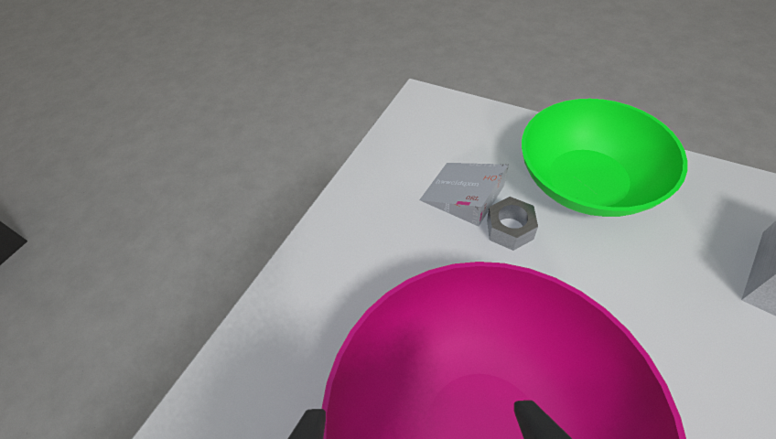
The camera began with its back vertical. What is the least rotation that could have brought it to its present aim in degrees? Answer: 54
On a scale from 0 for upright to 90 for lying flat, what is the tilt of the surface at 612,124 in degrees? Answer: 34
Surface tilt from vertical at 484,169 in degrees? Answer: 65
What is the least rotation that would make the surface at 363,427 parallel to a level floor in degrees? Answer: 46
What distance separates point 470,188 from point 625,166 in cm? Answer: 13
